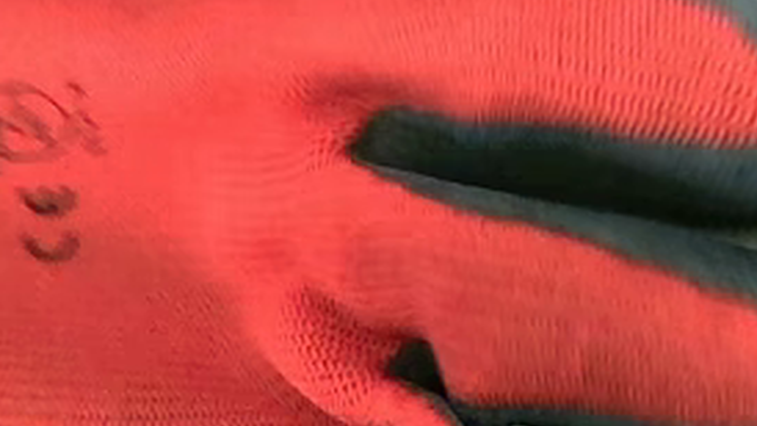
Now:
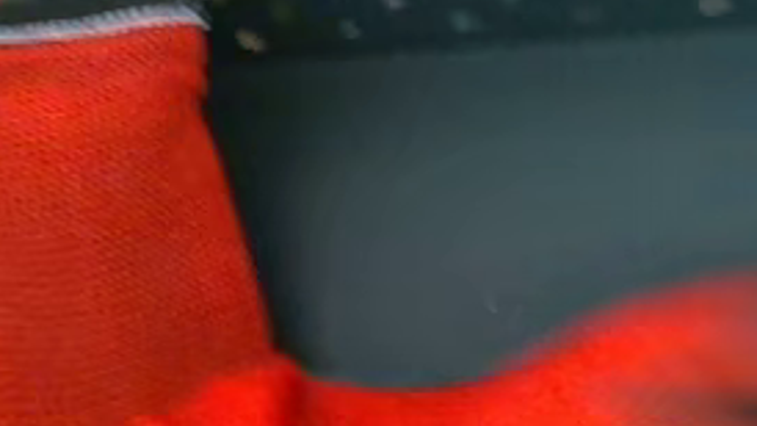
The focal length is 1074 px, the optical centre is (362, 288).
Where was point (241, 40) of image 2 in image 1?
out of view
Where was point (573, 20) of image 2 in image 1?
out of view
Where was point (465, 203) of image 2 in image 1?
out of view
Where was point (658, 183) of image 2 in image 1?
out of view
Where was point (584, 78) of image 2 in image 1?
out of view
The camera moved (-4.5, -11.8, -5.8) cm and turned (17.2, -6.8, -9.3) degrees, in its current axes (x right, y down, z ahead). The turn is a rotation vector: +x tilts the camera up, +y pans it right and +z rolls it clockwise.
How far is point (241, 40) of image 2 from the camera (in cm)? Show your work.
Match in image 1: out of view, so can't triangulate
Depth ≈ 22.1 cm
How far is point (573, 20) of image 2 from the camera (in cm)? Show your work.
Match in image 1: out of view, so can't triangulate
Depth ≈ 20.7 cm
